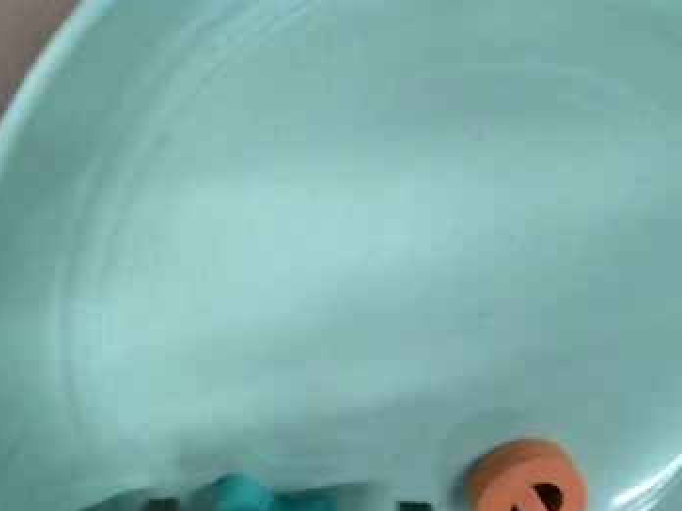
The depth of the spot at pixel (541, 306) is 15.6 centimeters.
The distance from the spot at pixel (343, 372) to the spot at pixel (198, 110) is 6.0 centimeters.
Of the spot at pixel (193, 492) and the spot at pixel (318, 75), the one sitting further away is the spot at pixel (193, 492).
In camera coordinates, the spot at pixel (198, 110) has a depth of 13.3 centimeters.
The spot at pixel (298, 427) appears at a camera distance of 15.9 centimeters.
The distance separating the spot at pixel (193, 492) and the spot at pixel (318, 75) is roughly 9.0 centimeters.
